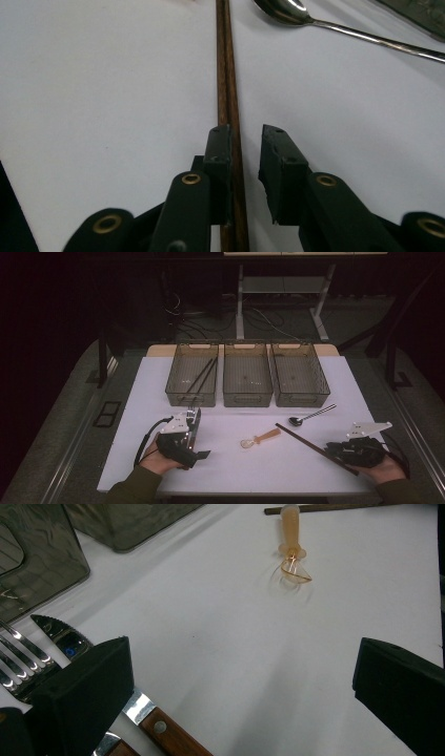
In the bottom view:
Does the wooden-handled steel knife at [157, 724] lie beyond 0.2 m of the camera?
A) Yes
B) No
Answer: B)
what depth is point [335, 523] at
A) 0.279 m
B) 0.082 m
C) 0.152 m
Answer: A)
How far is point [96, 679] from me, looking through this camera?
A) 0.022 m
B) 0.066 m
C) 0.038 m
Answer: B)
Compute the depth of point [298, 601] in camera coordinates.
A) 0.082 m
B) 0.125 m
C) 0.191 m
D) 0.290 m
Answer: C)
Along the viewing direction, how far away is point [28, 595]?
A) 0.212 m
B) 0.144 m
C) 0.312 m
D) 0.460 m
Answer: B)
